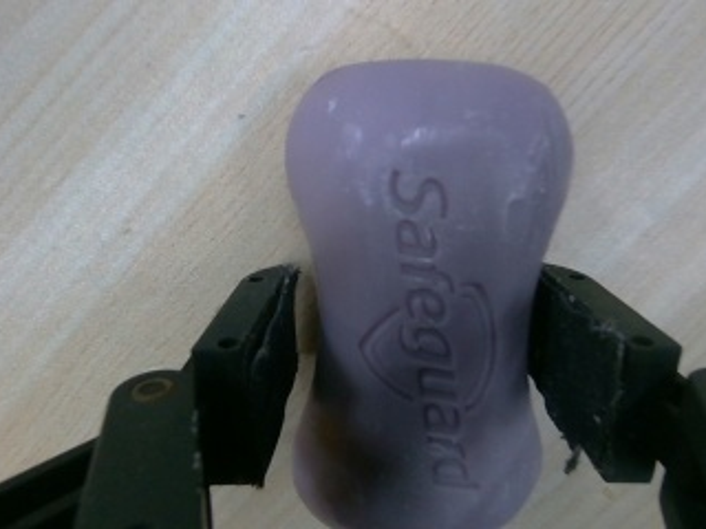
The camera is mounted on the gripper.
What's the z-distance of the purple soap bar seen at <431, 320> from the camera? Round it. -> Approximately 0.07 metres.
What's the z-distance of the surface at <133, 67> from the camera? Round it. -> Approximately 0.10 metres.
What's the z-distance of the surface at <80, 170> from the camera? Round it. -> Approximately 0.10 metres.
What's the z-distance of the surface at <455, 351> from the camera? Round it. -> Approximately 0.07 metres.
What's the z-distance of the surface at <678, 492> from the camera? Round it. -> Approximately 0.06 metres.
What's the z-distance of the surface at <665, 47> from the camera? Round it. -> Approximately 0.10 metres.
